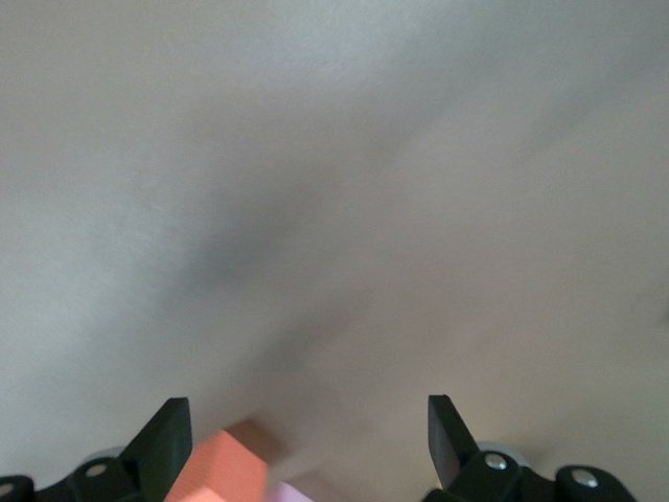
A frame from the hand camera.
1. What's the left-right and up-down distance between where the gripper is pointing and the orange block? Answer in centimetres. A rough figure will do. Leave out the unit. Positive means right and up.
-9, -15
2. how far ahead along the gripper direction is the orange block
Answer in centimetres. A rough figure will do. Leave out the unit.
17
